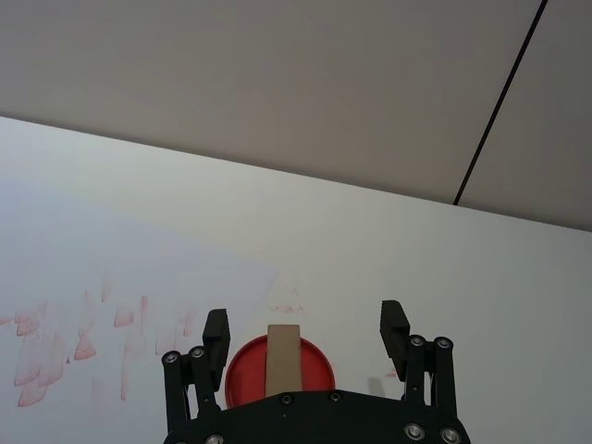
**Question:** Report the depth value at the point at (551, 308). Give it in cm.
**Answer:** 29.7

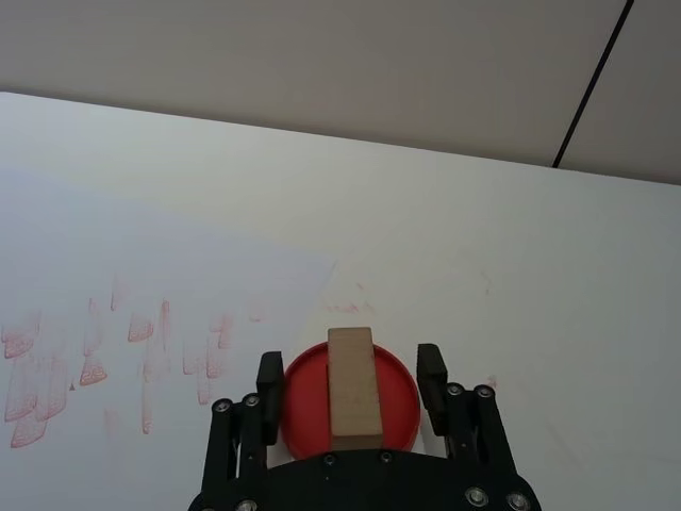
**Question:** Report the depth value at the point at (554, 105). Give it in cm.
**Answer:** 32.4

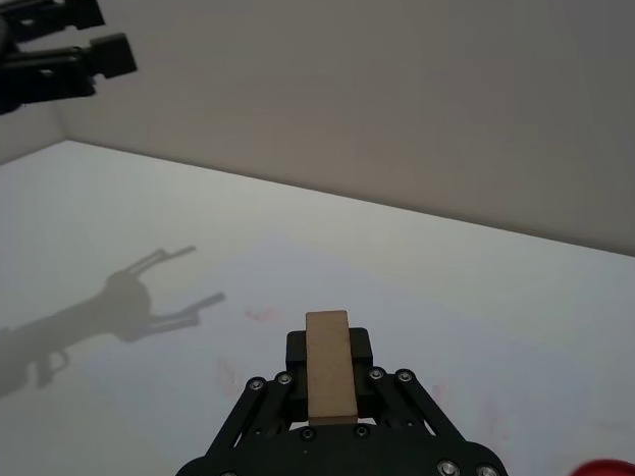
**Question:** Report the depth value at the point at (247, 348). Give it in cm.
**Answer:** 30.5

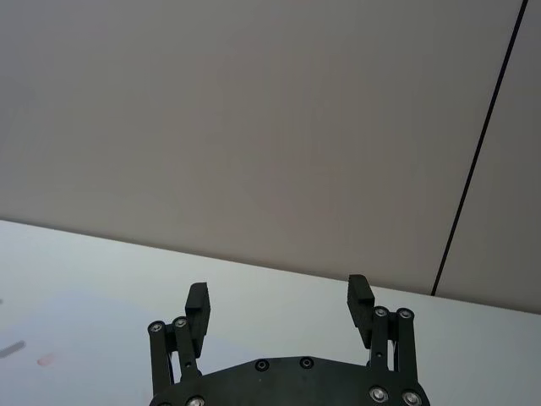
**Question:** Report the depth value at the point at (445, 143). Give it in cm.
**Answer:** 35.3

